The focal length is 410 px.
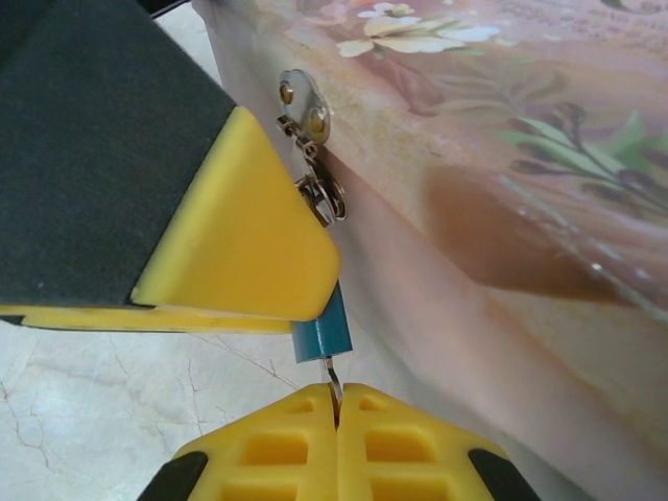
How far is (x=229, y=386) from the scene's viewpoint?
0.621 ft

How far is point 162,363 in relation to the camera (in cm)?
20.3

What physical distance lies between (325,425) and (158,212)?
0.04 m

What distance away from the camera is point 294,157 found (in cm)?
10.6

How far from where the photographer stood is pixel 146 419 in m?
0.19

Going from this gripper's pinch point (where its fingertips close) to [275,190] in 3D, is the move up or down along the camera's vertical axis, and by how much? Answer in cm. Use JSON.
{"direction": "up", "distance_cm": 4.6}

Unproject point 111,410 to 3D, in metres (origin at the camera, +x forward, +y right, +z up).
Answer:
(0.196, -0.105, -0.077)

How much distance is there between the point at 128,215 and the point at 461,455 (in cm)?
6.0

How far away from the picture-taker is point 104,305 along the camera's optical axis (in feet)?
0.18

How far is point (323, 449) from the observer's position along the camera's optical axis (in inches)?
2.53

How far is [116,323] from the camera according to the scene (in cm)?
9.1

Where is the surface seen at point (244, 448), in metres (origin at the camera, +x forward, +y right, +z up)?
(0.067, -0.014, -0.032)

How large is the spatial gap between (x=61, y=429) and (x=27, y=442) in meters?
0.02

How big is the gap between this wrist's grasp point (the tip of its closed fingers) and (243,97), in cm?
10.9

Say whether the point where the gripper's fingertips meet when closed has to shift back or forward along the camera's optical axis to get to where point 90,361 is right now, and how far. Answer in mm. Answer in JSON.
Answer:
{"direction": "forward", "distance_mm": 120}

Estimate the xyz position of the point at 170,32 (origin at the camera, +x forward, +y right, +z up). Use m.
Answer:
(0.377, -0.147, 0.203)

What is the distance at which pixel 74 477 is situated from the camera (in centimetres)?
18.4

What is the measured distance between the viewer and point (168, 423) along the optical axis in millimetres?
187

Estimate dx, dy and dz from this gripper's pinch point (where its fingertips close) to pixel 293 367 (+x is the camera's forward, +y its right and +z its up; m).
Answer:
(0.094, -0.018, -0.018)

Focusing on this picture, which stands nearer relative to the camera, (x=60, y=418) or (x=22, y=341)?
(x=60, y=418)

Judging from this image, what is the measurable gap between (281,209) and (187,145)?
1.8 centimetres

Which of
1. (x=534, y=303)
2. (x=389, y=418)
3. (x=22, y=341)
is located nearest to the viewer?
(x=534, y=303)

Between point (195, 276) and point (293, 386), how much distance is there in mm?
135

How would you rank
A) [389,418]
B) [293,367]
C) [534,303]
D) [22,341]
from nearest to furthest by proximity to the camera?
[534,303] < [389,418] < [293,367] < [22,341]

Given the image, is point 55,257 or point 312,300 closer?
point 55,257
